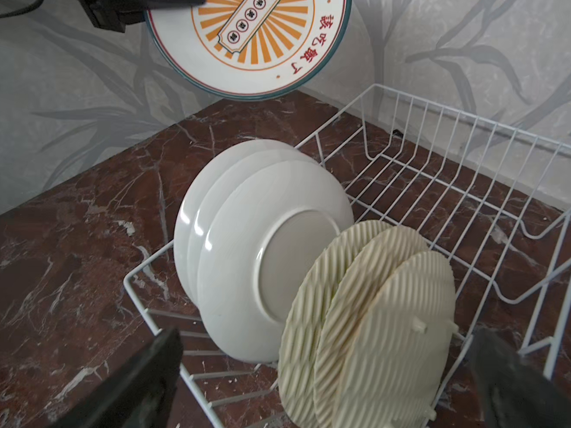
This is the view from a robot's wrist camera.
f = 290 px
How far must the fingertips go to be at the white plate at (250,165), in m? 0.214 metres
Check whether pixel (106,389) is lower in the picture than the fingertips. Yes
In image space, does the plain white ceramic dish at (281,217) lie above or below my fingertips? Above
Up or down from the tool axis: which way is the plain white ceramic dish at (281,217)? Down
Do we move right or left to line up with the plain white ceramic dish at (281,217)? Left
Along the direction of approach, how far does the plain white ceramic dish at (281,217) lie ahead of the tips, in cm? 16.8 centimetres
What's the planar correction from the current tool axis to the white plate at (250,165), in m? Left 0.074 metres and down 0.032 metres
